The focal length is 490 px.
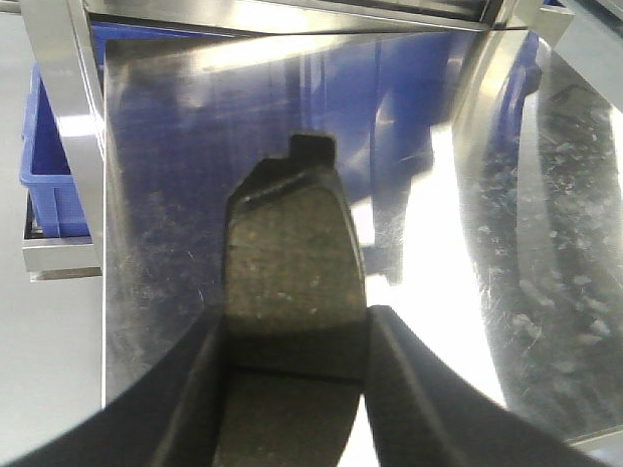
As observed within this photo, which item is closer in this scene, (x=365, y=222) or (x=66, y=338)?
(x=365, y=222)

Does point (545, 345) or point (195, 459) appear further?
point (545, 345)

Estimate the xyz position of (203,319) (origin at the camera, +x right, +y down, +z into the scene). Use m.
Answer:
(-0.024, 0.019, 0.108)

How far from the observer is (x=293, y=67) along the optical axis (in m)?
0.597

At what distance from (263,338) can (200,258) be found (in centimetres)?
29.3

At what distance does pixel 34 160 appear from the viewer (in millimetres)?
856

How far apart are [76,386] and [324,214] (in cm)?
123.5

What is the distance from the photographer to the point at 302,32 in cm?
65.8

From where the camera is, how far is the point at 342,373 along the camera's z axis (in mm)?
114

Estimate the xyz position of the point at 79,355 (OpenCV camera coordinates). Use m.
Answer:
(-0.559, 0.293, 1.205)

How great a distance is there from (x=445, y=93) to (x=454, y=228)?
22.6cm

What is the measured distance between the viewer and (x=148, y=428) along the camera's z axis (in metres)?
0.070

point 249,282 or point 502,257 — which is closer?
point 249,282

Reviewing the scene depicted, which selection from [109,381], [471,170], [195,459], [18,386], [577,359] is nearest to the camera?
[195,459]

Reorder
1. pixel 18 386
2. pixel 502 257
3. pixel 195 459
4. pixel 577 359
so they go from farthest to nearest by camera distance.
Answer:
pixel 18 386 > pixel 502 257 > pixel 577 359 > pixel 195 459

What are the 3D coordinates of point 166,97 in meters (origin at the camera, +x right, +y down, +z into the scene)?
(-0.156, -0.146, 0.525)

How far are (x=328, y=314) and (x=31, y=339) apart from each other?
131.8 cm

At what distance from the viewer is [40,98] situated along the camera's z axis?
3.032 feet

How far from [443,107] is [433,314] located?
292 millimetres

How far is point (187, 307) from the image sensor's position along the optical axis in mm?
366

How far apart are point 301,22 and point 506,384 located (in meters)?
0.503

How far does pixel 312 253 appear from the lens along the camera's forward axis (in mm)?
108

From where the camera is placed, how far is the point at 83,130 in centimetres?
65.1
